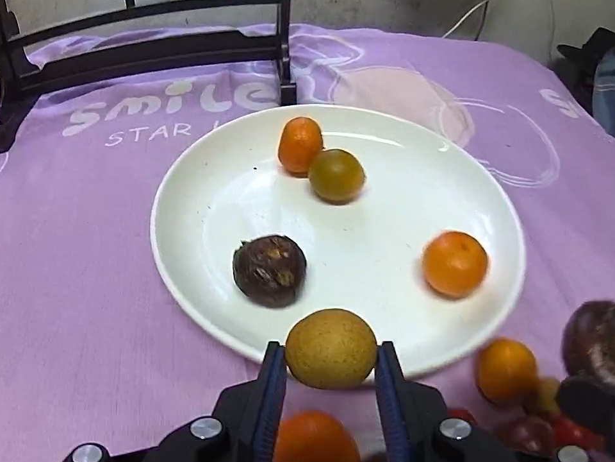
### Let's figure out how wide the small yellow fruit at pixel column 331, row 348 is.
around 2.7 cm

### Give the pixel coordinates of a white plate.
column 205, row 278

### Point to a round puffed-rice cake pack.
I don't see the round puffed-rice cake pack anywhere in the frame.

